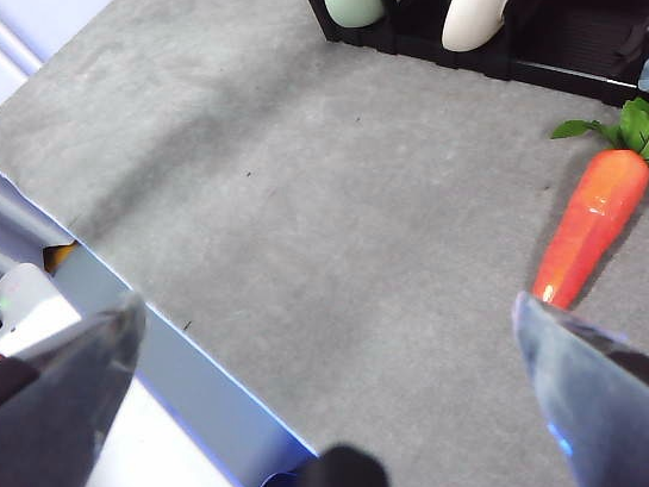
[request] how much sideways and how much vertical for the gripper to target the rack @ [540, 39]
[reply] Right: 0.186 m, up: 0.035 m.
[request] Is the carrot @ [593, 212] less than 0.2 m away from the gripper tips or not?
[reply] No.
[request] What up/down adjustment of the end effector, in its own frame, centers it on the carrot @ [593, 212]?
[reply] Down: 0.062 m.
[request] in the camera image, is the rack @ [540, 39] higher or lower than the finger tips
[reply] Higher.
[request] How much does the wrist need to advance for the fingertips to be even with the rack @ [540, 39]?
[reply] 0.391 m.
